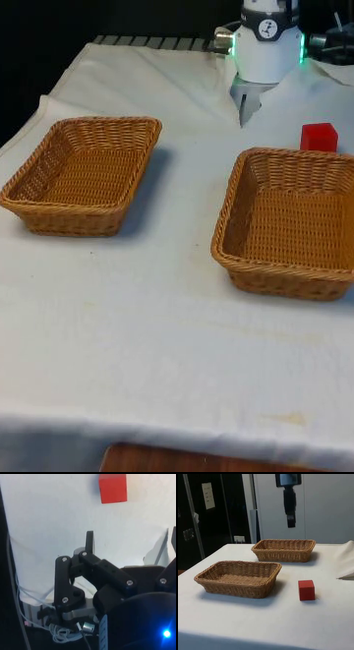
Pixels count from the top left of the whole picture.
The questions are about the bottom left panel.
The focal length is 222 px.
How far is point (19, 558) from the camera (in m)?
0.62
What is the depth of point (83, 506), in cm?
49.3
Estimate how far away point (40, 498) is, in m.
0.49
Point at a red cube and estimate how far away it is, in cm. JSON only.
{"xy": [113, 488], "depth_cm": 40.5}
